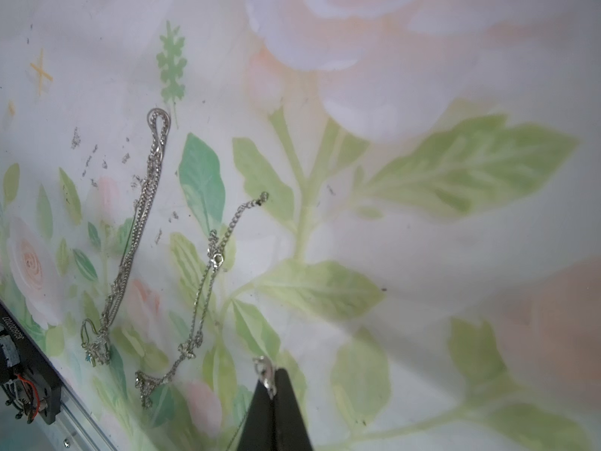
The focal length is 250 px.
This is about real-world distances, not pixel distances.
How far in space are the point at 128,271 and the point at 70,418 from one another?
0.24 meters

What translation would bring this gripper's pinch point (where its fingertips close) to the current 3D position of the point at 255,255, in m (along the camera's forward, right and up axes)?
(0.039, -0.014, 0.039)

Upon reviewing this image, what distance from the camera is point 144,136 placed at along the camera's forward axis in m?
0.15

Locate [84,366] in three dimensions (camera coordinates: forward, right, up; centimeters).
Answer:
(22.3, -21.5, -13.1)

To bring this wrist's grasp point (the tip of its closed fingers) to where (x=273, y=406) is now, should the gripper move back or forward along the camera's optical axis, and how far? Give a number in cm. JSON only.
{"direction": "back", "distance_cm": 2.3}

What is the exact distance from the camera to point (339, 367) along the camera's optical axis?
12.4 centimetres

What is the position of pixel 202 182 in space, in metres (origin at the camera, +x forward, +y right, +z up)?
(0.138, -0.056, 0.022)

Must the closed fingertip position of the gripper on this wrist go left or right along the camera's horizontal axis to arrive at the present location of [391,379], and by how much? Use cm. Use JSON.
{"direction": "right", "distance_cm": 5.0}

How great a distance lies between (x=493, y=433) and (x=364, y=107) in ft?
0.42

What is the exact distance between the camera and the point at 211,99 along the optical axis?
0.13 m

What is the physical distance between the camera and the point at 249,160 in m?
0.12

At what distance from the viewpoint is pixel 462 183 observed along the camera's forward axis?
97mm

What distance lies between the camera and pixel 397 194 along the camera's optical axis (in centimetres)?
10.4

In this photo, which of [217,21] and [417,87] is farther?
[217,21]

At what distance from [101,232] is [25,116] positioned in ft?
0.42

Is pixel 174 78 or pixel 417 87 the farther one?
pixel 174 78

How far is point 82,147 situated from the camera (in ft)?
0.57

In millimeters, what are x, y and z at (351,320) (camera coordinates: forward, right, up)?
(118, 23, -41)

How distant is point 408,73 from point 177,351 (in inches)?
7.72

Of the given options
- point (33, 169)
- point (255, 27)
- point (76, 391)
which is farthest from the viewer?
point (76, 391)

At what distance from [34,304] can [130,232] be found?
20.7cm

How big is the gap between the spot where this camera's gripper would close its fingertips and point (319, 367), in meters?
0.04

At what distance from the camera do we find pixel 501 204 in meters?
0.09

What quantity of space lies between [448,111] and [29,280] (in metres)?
0.39

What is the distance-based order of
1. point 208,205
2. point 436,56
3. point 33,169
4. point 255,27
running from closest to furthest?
point 436,56, point 255,27, point 208,205, point 33,169

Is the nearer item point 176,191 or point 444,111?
point 444,111

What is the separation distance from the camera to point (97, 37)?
0.497ft
